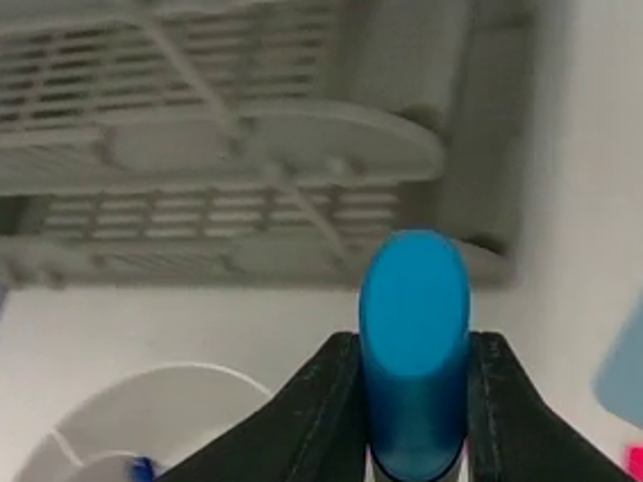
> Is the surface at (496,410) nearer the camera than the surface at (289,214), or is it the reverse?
Pretty sure it's the surface at (496,410).
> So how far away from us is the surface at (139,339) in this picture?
The surface at (139,339) sits about 51.0 centimeters away.
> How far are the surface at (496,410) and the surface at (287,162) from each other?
I get 26.7 centimeters.
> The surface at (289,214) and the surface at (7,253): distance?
I'd say 16.2 centimeters.
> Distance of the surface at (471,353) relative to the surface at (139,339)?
Looks like 40.2 centimeters.
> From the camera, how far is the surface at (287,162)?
36.4 centimeters.
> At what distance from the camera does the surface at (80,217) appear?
The camera is 52.8 centimeters from the surface at (80,217).
